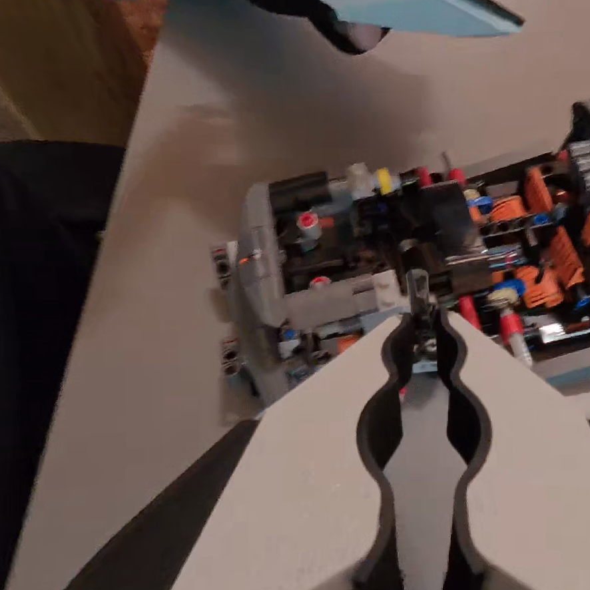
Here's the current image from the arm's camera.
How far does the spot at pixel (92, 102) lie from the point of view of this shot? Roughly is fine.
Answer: approximately 70 centimeters
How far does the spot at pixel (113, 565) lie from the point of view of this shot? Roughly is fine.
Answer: approximately 7 centimeters
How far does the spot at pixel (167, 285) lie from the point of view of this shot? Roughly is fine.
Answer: approximately 28 centimeters
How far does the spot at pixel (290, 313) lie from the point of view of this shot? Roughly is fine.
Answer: approximately 20 centimeters
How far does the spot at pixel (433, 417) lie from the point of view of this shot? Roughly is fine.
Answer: approximately 21 centimeters
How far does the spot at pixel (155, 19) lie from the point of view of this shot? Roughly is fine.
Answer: approximately 68 centimeters
